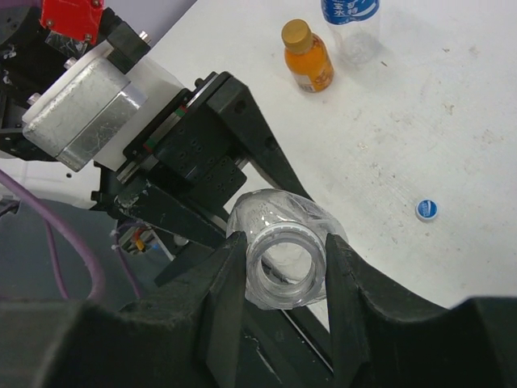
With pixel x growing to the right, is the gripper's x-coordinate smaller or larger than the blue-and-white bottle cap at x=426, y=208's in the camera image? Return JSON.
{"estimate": "smaller"}
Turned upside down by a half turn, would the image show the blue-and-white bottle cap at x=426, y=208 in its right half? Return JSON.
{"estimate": "no"}
